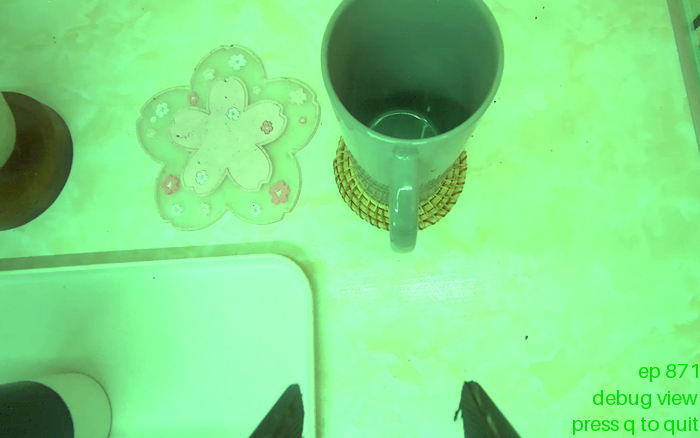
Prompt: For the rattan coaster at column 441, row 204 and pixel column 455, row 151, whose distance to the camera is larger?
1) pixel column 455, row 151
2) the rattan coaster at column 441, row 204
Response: 2

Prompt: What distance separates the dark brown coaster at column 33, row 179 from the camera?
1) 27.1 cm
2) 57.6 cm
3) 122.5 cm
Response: 1

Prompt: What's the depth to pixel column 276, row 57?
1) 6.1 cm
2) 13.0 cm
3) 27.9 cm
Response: 3

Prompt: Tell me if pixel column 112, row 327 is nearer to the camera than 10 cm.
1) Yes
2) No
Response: 2

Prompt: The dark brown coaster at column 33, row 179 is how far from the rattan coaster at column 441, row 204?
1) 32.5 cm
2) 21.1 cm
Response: 1

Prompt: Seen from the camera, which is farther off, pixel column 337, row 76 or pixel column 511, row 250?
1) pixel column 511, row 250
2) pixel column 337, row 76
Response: 1

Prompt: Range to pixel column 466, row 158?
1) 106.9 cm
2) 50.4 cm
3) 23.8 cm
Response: 3

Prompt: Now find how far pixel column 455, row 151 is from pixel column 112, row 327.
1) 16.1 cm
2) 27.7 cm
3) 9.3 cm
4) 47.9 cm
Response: 2

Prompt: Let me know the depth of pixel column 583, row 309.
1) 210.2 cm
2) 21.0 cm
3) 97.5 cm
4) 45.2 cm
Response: 2

